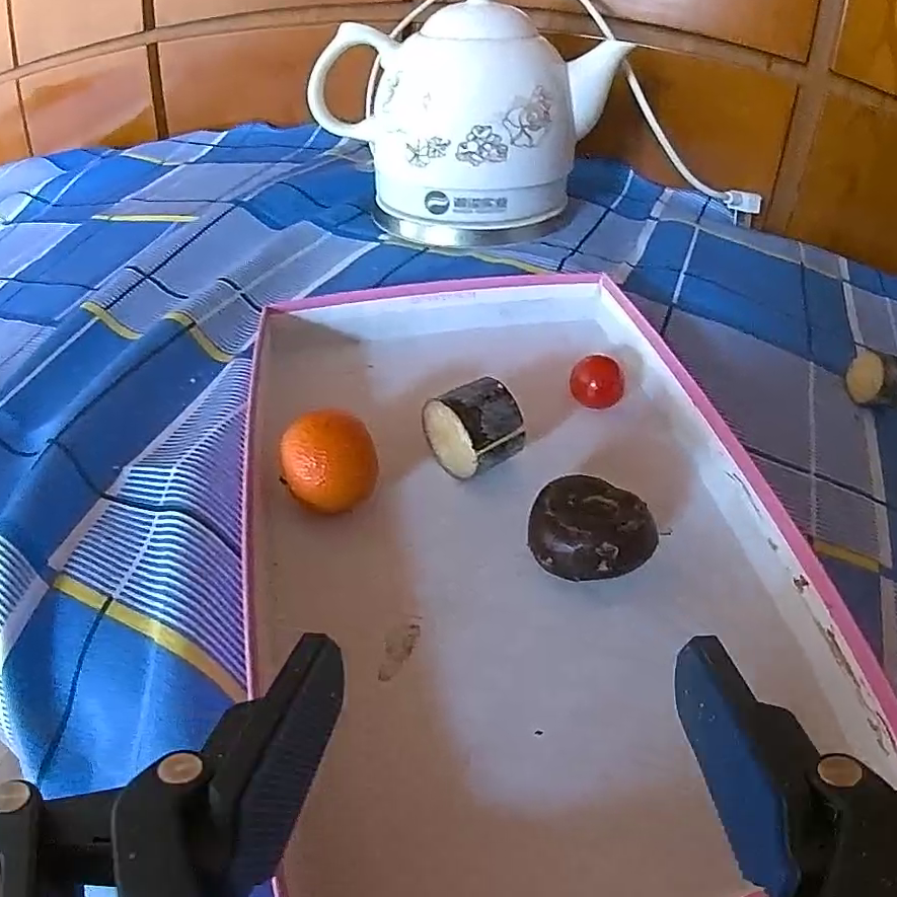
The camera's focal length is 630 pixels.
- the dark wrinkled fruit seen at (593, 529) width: 45 millimeters
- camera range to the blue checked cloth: 271 millimeters
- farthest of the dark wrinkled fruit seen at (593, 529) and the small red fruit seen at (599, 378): the small red fruit
